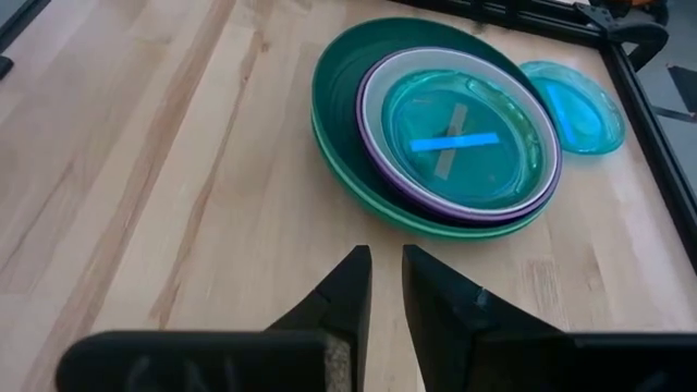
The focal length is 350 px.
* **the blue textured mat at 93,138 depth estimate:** not found
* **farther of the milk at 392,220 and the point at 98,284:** no milk visible
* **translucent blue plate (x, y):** 463,135
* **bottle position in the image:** no bottle in view
